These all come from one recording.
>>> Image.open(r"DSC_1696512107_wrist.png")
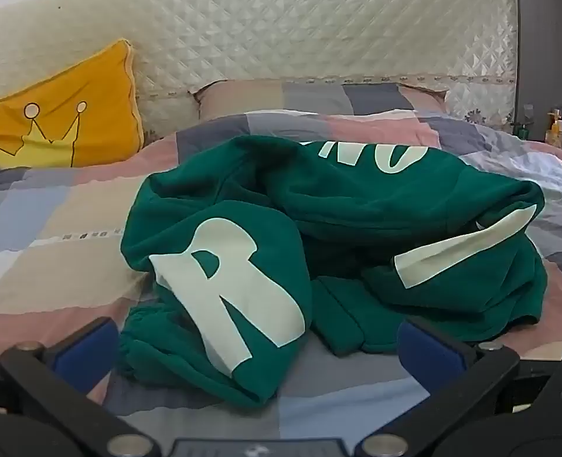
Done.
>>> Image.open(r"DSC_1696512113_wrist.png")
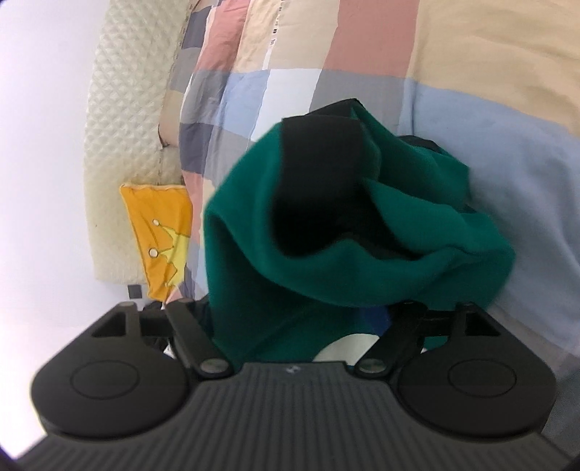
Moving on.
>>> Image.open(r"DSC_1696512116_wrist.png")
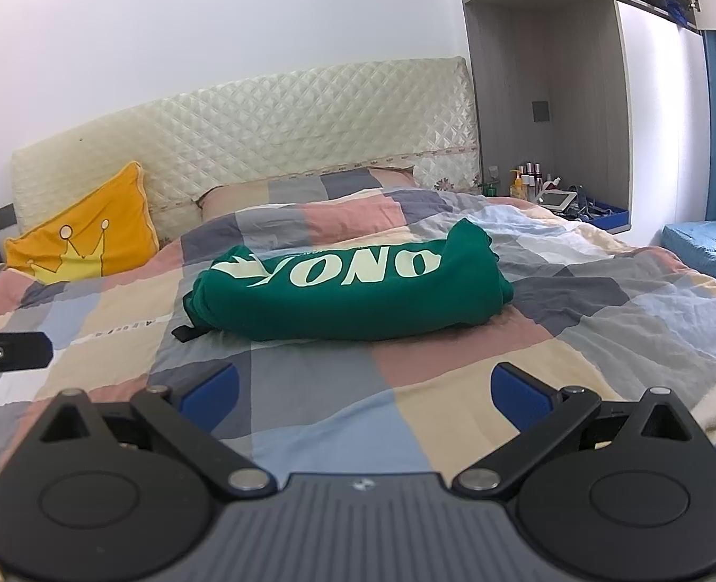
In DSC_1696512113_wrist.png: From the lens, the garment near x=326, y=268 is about 8.8 cm away.
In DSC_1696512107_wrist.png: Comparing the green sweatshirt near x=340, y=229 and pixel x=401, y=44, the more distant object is pixel x=401, y=44.
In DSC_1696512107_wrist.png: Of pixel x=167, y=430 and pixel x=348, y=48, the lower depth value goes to pixel x=167, y=430.
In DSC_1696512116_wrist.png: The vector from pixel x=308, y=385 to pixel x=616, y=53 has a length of 138.3 cm.
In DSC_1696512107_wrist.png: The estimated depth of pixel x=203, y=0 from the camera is 109.2 cm.
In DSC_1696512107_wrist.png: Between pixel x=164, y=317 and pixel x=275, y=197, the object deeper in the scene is pixel x=275, y=197.
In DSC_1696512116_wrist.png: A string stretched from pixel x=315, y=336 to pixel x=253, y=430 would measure 18.2 cm.
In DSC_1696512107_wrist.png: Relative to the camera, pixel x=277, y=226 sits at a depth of 40.1 cm.
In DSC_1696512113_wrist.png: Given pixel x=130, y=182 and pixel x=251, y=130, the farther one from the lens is pixel x=130, y=182.
